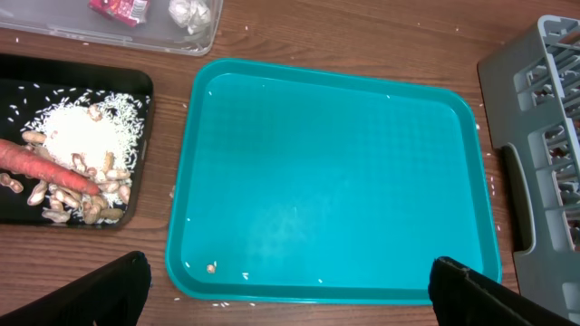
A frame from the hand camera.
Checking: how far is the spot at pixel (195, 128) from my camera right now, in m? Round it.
It's roughly 0.37m from the lens.
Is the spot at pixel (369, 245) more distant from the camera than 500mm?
No.
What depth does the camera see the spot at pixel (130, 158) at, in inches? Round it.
About 14in.
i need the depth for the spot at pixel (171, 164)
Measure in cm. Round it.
Looks like 36cm.
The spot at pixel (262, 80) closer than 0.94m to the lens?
Yes.
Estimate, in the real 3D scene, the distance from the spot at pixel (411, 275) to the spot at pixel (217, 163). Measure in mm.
I'd say 282mm.
